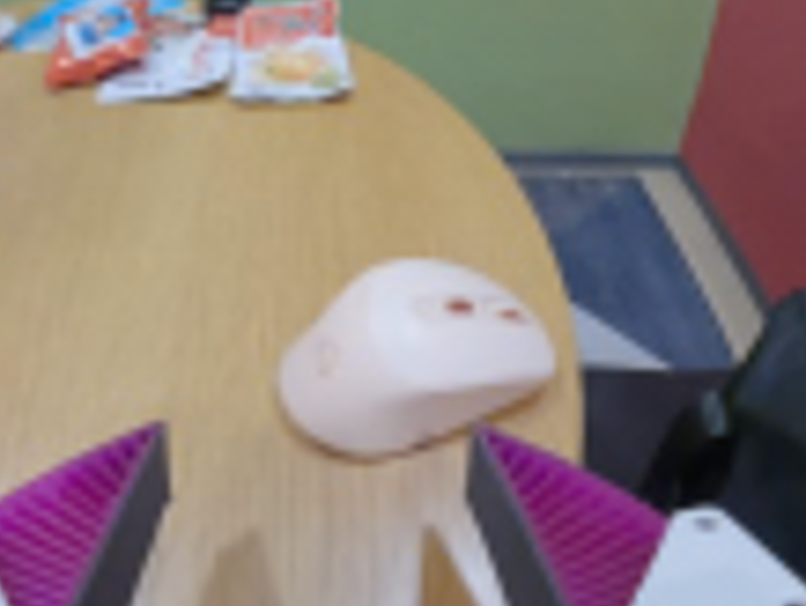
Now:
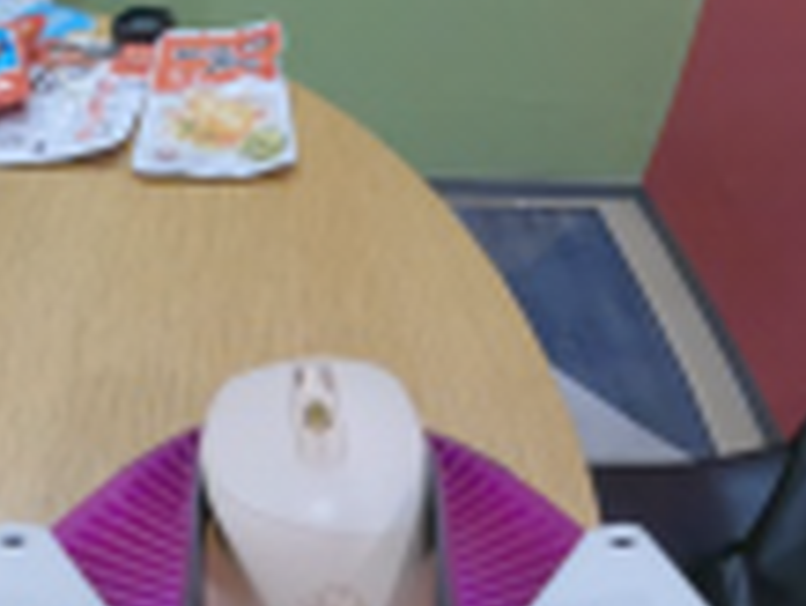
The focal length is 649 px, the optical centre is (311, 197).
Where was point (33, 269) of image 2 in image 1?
[165, 162]
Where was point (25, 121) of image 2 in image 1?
[144, 72]
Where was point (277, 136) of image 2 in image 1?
[337, 74]
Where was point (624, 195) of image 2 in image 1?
[663, 164]
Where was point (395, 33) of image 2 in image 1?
[440, 16]
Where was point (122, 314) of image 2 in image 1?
[233, 185]
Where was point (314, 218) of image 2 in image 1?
[367, 125]
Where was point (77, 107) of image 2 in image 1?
[184, 60]
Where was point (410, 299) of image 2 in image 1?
[436, 172]
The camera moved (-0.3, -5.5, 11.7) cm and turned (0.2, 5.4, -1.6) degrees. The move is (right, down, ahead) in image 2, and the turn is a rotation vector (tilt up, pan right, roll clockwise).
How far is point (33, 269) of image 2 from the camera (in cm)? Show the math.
Same point in image 1: (165, 162)
Lens distortion: too large to triangulate
Depth ≈ 26.5 cm
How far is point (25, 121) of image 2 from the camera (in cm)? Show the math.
Same point in image 1: (144, 72)
Lens distortion: too large to triangulate
Depth ≈ 34.7 cm
